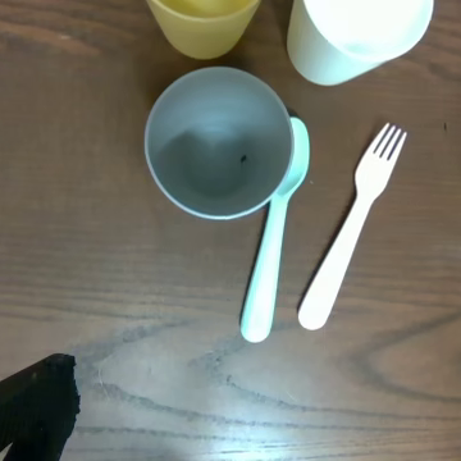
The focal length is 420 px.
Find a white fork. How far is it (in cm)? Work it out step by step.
Location: (378, 160)
Endpoints: (309, 328), (393, 125)
Span in the image = sqrt((393 - 309)^2 + (328 - 125)^2) = 220 px
Real span: about 16.4 cm
Depth = focal length * real span / span in the image = 420 * 16.4 / 220 = 31.3 cm
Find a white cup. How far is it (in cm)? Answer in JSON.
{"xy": [350, 33], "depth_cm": 22.1}
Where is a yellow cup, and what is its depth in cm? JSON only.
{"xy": [202, 24], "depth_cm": 21.8}
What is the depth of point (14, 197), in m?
0.274
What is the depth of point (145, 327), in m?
0.291
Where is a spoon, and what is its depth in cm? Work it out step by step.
Location: (261, 293)
Endpoints: (251, 340), (302, 122)
Span in the image = sqrt((302 - 251)^2 + (340 - 122)^2) = 224 px
Real span: about 16.0 cm
Depth = focal length * real span / span in the image = 420 * 16.0 / 224 = 30.0 cm
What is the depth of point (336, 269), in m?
0.308
